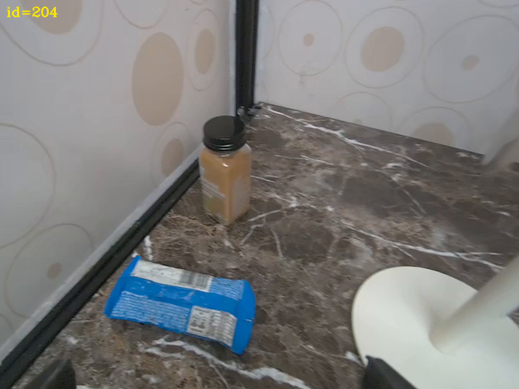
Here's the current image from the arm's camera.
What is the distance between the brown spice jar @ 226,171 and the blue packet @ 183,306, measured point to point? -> 124 millimetres.
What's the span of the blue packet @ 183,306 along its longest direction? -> 134 millimetres.
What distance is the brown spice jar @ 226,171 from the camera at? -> 284 millimetres.
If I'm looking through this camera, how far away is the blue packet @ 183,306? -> 258 millimetres.
